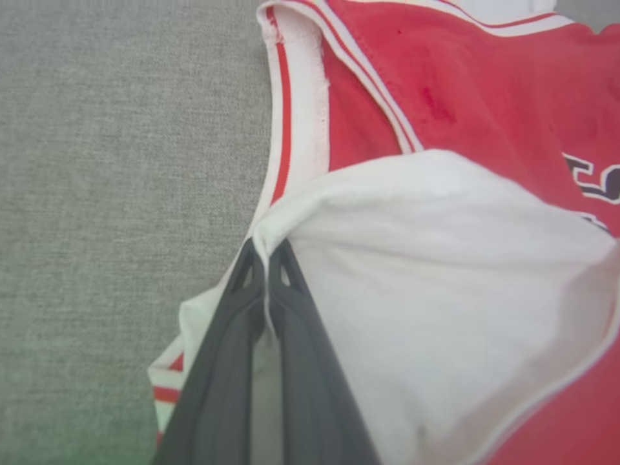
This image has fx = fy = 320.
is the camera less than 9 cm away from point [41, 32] no
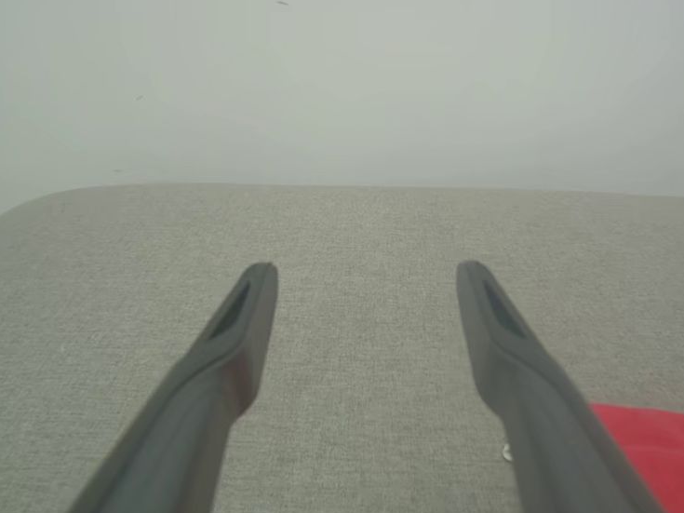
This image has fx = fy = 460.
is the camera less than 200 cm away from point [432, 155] yes
